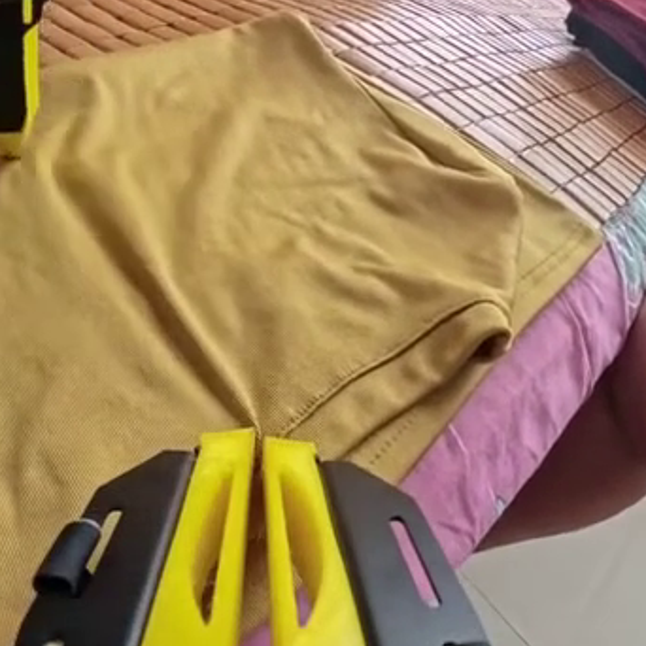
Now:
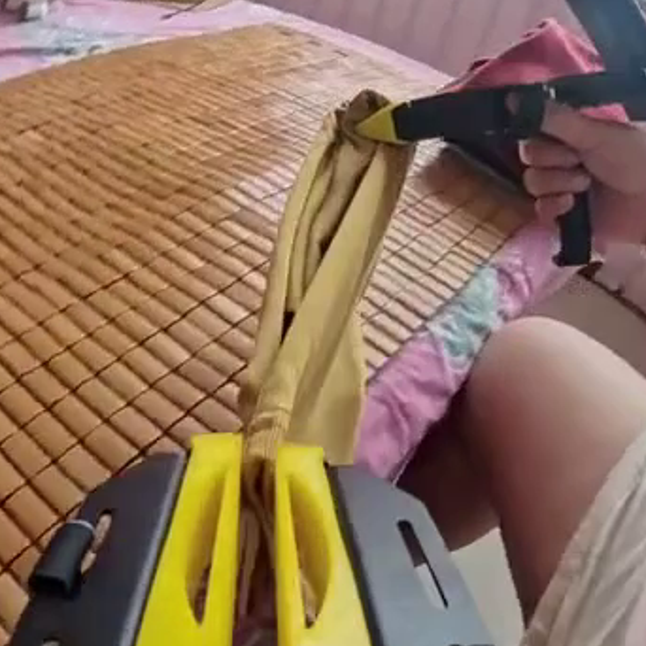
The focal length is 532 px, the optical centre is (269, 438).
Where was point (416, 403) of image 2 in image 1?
[598, 331]
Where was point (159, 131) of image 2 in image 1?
out of view
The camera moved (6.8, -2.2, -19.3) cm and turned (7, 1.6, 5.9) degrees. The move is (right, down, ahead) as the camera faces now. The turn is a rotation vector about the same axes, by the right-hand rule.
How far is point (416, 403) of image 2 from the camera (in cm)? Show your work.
Same point in image 1: (598, 331)
Lens distortion: too large to triangulate
Depth by eye ~ 55.5 cm
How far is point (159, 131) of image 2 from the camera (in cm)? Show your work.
Same point in image 1: out of view, so can't triangulate
Depth by eye ~ 78.9 cm
